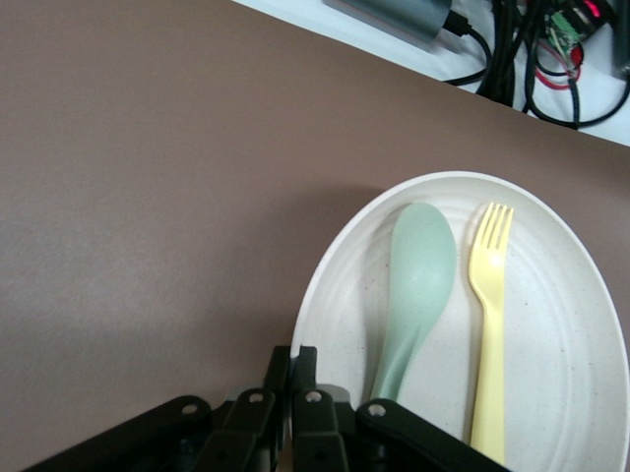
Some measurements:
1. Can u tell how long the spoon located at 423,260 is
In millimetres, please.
Approximately 81 mm
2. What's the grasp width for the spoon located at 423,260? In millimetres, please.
Approximately 29 mm
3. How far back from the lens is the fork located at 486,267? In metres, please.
Approximately 0.210 m
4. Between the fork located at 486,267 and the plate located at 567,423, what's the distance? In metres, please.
Approximately 0.096 m
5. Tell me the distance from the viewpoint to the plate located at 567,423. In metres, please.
Approximately 0.207 m
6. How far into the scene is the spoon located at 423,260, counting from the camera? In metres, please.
Approximately 0.189 m
